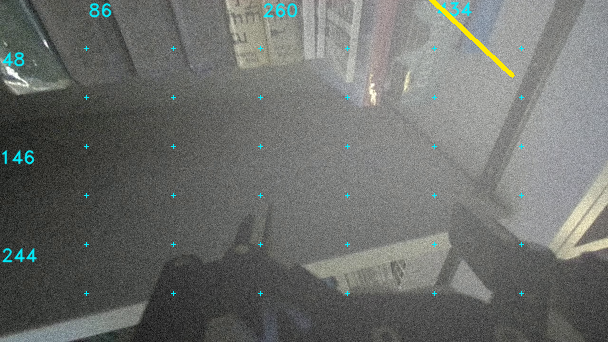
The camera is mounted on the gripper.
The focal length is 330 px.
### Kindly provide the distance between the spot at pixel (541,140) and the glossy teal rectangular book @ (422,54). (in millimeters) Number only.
110

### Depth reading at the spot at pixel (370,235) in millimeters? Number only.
266

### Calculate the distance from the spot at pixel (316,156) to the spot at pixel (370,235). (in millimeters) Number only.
119

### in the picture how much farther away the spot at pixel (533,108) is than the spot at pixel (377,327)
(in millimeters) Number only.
173

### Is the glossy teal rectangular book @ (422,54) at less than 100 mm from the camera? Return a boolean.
False

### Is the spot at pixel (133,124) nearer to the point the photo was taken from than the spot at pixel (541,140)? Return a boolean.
False

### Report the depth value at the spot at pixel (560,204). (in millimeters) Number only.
237

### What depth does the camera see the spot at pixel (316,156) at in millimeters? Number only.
354

